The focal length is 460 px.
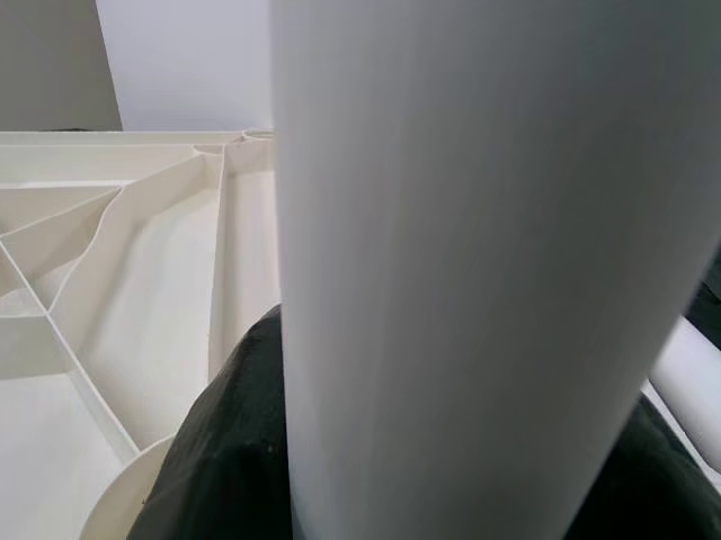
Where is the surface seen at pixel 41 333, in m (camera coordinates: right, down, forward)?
(-0.147, 0.031, 0.209)

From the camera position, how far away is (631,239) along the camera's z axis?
46 mm

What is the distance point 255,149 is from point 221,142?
1.81 inches

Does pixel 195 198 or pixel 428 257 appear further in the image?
pixel 195 198

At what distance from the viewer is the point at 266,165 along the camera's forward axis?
483 millimetres

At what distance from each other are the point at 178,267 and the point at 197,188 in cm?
14.7

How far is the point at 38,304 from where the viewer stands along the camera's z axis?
223 mm

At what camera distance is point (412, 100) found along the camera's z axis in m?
0.04

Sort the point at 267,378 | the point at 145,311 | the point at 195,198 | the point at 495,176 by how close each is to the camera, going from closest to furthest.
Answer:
the point at 495,176, the point at 267,378, the point at 145,311, the point at 195,198

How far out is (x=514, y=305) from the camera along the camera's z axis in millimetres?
49

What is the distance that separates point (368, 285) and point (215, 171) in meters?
0.44

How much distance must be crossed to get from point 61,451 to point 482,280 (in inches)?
7.62

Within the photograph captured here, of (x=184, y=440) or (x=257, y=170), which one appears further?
(x=257, y=170)

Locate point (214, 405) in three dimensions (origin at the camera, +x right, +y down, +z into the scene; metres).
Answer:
(-0.019, 0.019, 0.061)

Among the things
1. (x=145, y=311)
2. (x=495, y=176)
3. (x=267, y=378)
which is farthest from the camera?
(x=145, y=311)

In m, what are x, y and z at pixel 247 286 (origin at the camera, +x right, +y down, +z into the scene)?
(-0.068, 0.013, 0.277)

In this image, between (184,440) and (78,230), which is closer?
(184,440)

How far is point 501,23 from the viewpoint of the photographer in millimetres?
40

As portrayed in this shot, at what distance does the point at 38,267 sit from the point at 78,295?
53 mm

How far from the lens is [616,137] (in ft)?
0.14

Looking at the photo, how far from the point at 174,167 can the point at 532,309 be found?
1.458 feet

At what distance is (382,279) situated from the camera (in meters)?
0.05

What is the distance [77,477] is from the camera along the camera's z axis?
166 mm
